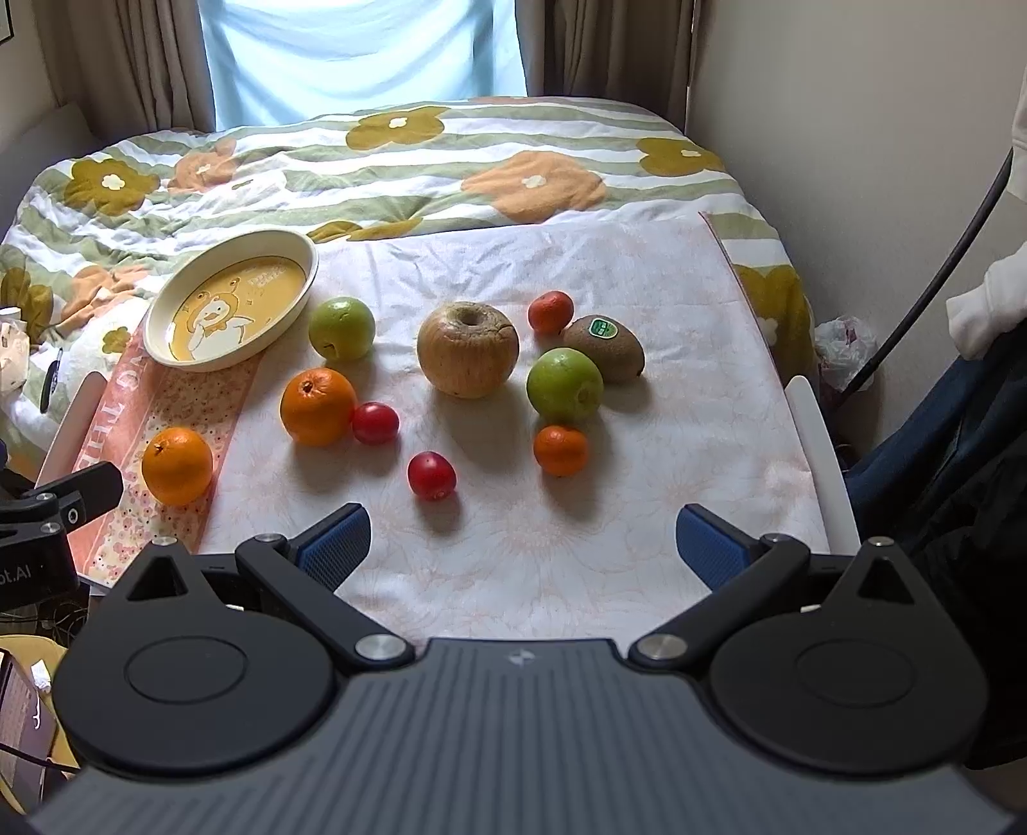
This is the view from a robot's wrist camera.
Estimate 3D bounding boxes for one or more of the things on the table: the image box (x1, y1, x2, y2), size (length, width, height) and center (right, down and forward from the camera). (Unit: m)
1. orange fruit: [141, 426, 213, 505]; [0.060, 0.044, 0.048]; [-0.247, 0.044, 0.294] m
2. red tomato: [408, 452, 457, 500]; [0.029, 0.027, 0.021]; [-0.052, 0.042, 0.310] m
3. orange fruit: [533, 425, 589, 477]; [0.034, 0.026, 0.027]; [0.031, 0.026, 0.316] m
4. orange fruit: [280, 367, 358, 446]; [0.053, 0.045, 0.042]; [-0.139, -0.002, 0.328] m
5. large brown apple: [417, 301, 519, 399]; [0.067, 0.059, 0.060]; [-0.032, -0.042, 0.343] m
6. green fruit: [526, 347, 603, 423]; [0.048, 0.041, 0.044]; [0.035, -0.016, 0.334] m
7. red tomato: [352, 401, 400, 445]; [0.032, 0.024, 0.023]; [-0.096, 0.008, 0.332] m
8. green fruit: [308, 297, 375, 361]; [0.054, 0.036, 0.049]; [-0.137, -0.064, 0.366] m
9. orange fruit: [528, 291, 574, 335]; [0.033, 0.026, 0.030]; [0.031, -0.081, 0.388] m

